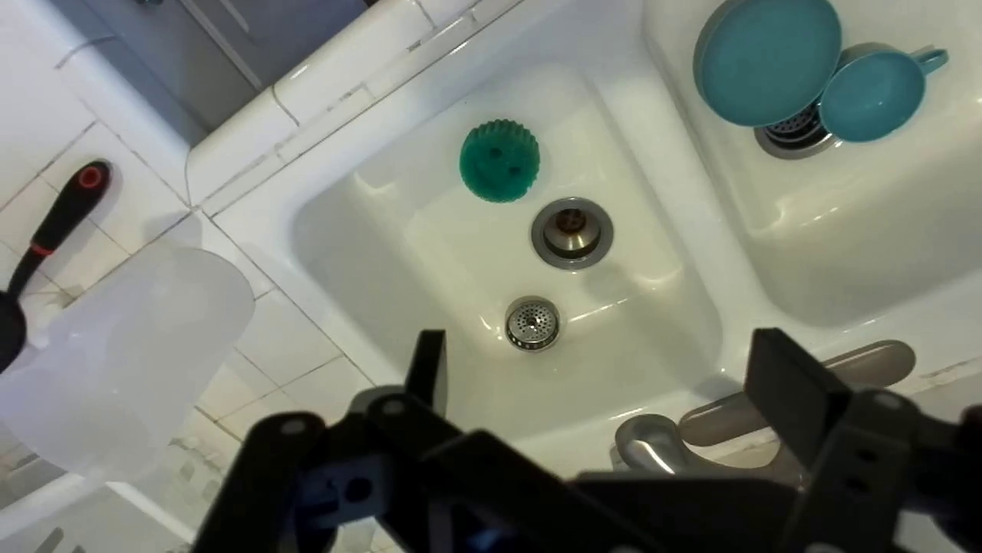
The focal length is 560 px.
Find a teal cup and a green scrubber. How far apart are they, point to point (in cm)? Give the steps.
Teal cup: pixel (873, 95), depth ≈ 61.9 cm
Green scrubber: pixel (501, 160), depth ≈ 69.0 cm
Difference in the image plane ≈ 41.2 cm
Depth difference = 69.0 - 61.9 = 7.1 cm
Straight-line distance = √(difference in the image plane² + depth difference²) = √(41.2² + 7.1²) = 41.8 cm
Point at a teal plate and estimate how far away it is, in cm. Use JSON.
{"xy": [772, 61], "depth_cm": 61.0}
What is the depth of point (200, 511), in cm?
74.2
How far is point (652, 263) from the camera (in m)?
0.788
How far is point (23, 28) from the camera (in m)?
0.485
